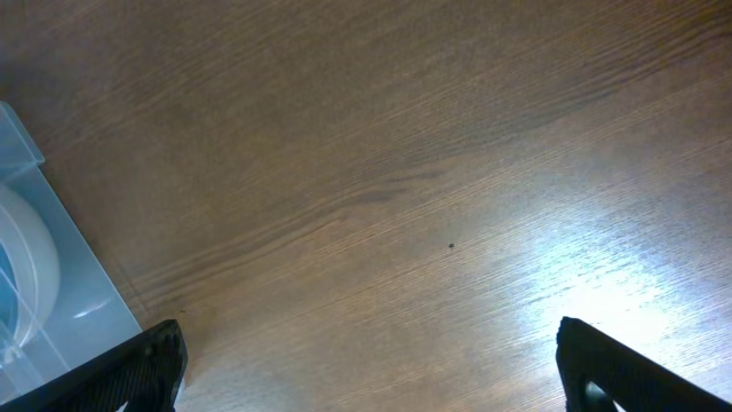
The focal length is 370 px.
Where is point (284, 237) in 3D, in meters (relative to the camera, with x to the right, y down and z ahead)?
(-0.077, 0.032, 0.363)

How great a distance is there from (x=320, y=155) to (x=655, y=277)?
33.9 cm

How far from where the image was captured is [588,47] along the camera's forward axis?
320mm

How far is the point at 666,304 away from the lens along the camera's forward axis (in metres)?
0.354

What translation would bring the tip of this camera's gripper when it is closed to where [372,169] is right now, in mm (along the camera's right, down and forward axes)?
(9, -67, 253)

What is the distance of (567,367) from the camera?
8.5 centimetres

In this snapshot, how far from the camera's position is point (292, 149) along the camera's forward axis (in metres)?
0.348

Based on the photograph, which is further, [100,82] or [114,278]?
[114,278]

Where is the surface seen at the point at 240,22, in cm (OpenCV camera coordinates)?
(-11.0, -16.4, 33.2)

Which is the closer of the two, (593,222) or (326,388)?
(593,222)

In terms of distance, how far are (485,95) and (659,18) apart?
15.6 centimetres

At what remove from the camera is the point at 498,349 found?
371 millimetres

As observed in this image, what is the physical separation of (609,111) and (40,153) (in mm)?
540

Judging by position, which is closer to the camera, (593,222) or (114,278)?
(593,222)

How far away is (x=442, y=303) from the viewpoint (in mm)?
366

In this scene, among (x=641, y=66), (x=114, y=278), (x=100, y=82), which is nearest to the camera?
(x=641, y=66)

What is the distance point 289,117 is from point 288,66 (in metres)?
0.045

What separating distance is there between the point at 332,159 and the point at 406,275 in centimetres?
13.3

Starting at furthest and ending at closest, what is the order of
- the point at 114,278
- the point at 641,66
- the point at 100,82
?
the point at 114,278 > the point at 100,82 > the point at 641,66

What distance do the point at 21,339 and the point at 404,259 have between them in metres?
0.342

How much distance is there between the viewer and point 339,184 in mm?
352

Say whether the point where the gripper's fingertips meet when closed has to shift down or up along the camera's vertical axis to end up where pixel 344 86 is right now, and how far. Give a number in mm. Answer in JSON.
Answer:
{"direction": "up", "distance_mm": 142}

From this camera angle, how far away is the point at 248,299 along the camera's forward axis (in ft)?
1.235

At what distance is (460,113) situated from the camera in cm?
33.5

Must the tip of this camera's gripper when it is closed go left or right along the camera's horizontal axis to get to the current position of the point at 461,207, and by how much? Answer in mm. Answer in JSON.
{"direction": "right", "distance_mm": 93}

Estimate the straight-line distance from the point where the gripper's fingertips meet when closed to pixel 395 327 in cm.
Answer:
29.4

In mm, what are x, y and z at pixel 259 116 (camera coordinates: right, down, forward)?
(-96, -82, 345)
